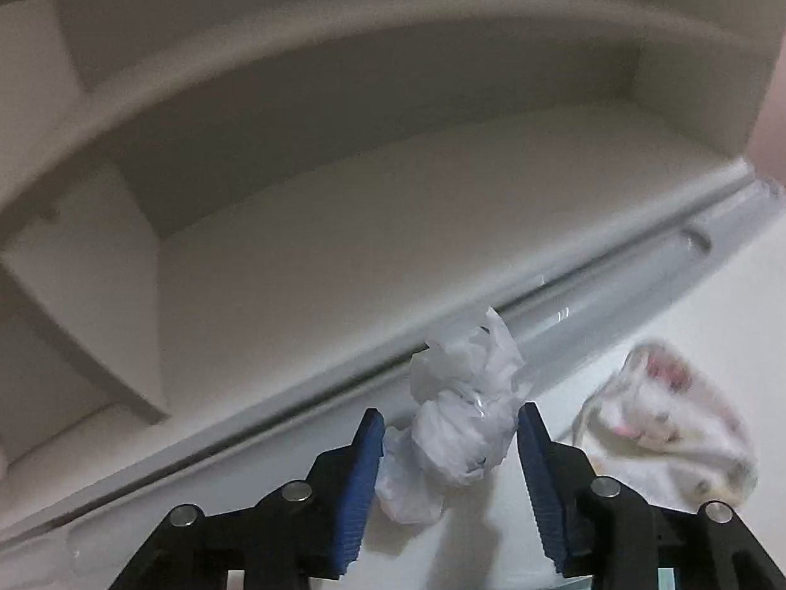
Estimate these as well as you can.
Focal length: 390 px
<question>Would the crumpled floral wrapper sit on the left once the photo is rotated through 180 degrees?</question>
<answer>yes</answer>
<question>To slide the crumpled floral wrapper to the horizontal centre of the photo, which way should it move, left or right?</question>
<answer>left</answer>
